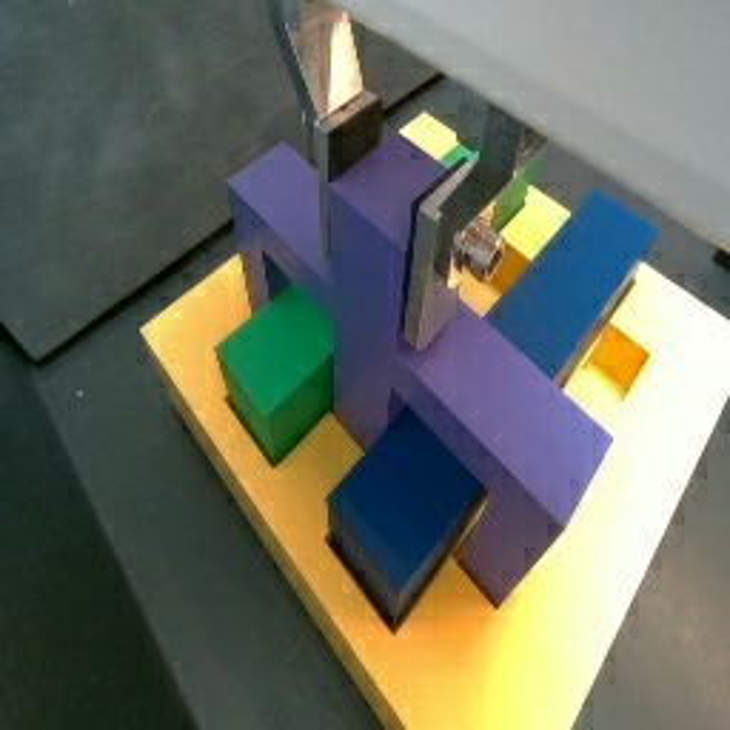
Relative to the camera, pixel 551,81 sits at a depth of 6.5 cm.
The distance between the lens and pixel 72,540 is 20.6 cm.
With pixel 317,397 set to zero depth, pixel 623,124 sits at -13.7 cm.
